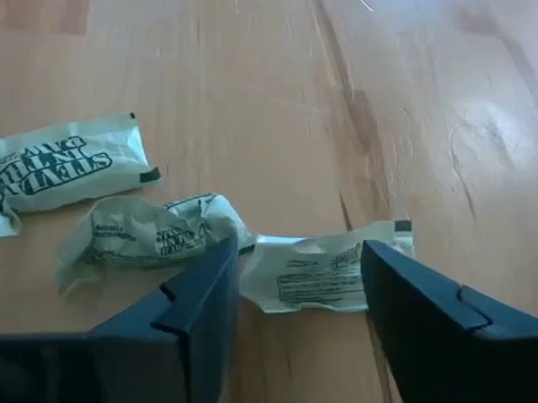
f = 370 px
<question>Which way should you move, and how far in each direction, so you point directly at the packet @ (32, 171)? Answer in inches. No need to be exact.</question>
<answer>Left: 3 inches; up: 1 inch</answer>
